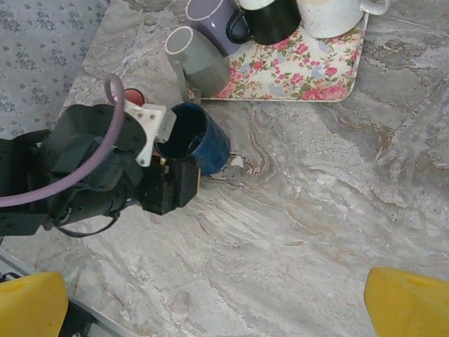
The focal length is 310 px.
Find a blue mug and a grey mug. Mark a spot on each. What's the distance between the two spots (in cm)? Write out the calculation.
Blue mug: at (197, 126), depth: about 48.4 cm
Grey mug: at (198, 63), depth: about 47.3 cm
Offset across the image: about 9.6 cm
Depth offset = 48.4 - 47.3 = 1.1 cm
Straight-line distance = sqrt(offset across the image^2 + depth offset^2) = sqrt(9.6^2 + 1.1^2) = 9.7 cm
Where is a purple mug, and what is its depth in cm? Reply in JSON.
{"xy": [210, 8], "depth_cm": 48.7}
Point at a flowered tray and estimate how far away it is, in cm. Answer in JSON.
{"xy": [304, 67], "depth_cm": 46.4}
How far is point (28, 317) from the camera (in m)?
0.08
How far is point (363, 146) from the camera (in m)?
0.39
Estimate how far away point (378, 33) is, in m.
0.43
